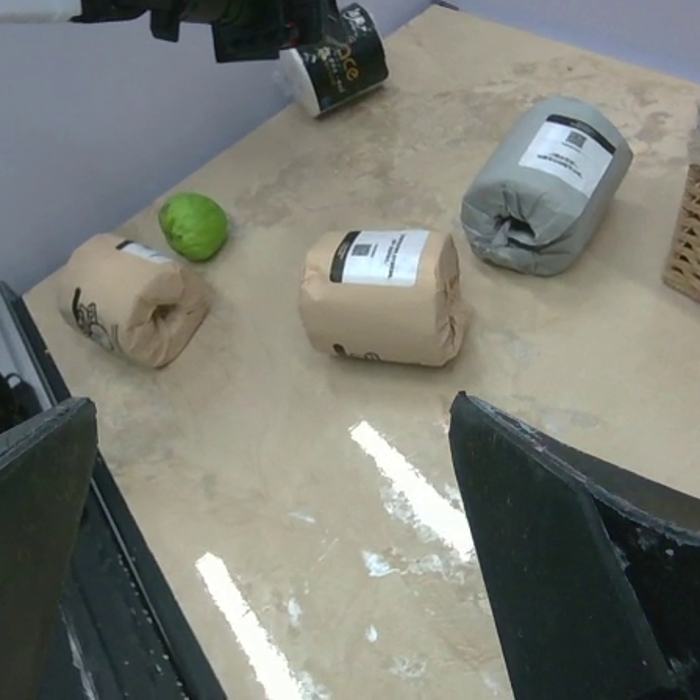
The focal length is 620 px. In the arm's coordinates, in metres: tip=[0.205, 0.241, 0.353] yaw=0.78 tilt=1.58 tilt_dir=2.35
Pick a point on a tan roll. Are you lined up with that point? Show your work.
Tan roll: pixel (141, 302)
Going straight down, the gripper lands at: (442, 680)
Error right in the image ≈ -0.209 m
Error up in the image ≈ 0.305 m
Image right, in the arm's axes = (cos(yaw), sin(yaw)) = (cos(0.78), sin(0.78)) = (0.711, 0.703)
Image up, in the arm's axes = (-sin(yaw), cos(yaw)) = (-0.703, 0.711)
Move = error right · image right + error up · image up = -0.209 · (0.711, 0.703) + 0.305 · (-0.703, 0.711) = (-0.363, 0.070) m
New position = tip + move = (0.205, 0.241) + (-0.363, 0.070) = (-0.158, 0.311) m
Distance to move = √((-0.363)² + 0.070²) = 0.370 m
Lined up (within 0.02 m)? 0.370 ≥ 0.02, so no
